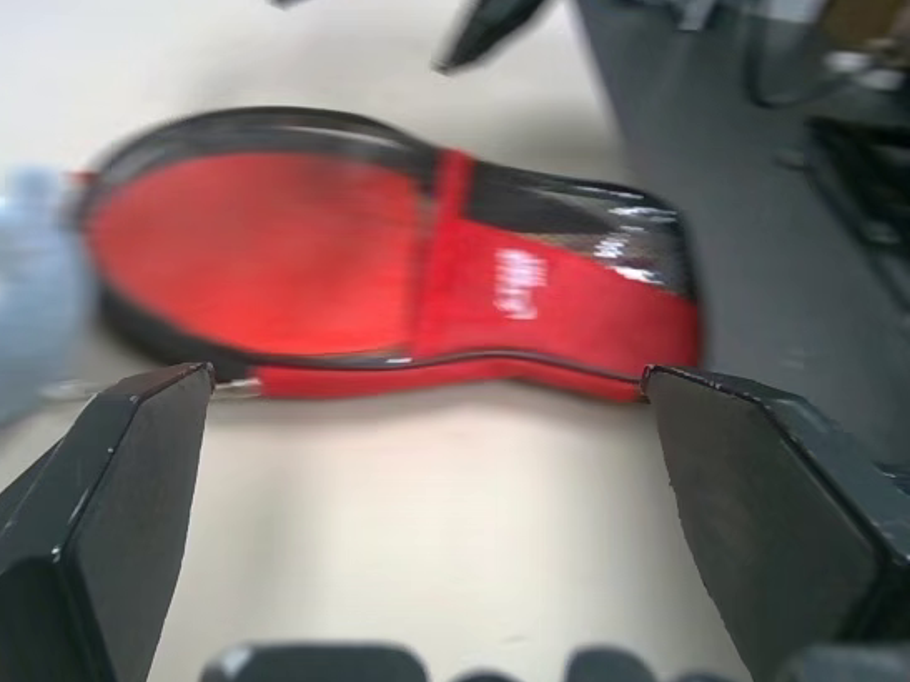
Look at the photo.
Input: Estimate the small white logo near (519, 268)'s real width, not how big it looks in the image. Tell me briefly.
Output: That'd be about 22mm.
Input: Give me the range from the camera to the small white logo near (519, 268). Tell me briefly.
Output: Looks like 280mm.
